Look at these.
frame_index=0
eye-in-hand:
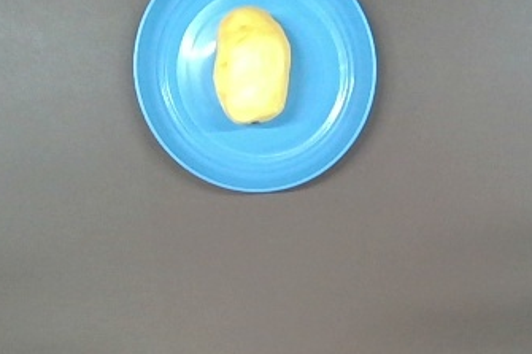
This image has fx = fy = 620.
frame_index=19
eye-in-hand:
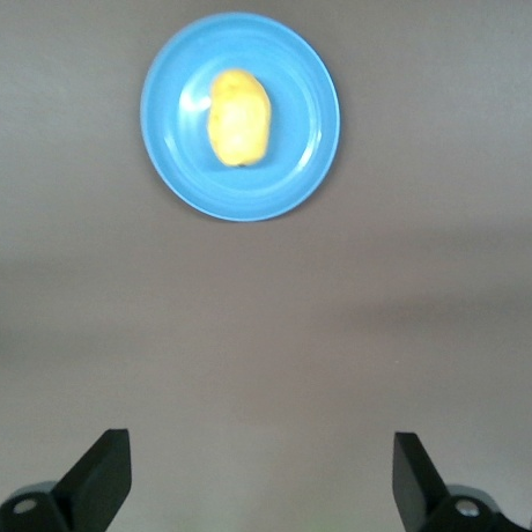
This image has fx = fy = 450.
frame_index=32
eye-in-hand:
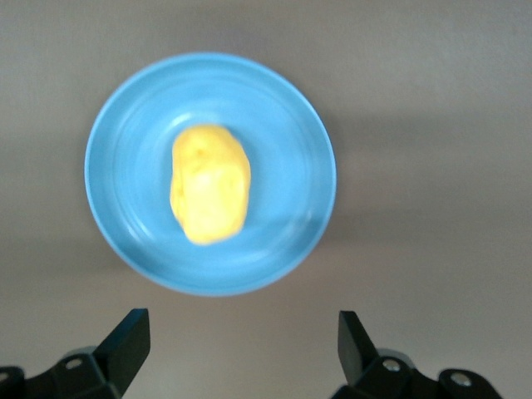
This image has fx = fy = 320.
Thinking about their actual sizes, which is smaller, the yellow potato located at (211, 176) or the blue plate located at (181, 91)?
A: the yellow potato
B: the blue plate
A

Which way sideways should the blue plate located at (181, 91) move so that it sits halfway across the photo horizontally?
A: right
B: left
A

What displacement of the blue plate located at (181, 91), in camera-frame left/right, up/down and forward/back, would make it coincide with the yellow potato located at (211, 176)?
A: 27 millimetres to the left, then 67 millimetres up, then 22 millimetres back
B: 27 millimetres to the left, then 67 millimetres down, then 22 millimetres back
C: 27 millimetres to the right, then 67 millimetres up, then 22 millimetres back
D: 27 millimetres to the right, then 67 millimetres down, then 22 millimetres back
D

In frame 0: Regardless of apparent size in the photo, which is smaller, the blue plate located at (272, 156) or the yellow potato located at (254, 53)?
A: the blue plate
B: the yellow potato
B

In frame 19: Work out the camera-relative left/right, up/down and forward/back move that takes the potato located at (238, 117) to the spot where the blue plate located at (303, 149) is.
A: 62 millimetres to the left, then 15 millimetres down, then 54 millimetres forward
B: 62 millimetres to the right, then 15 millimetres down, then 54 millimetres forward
B

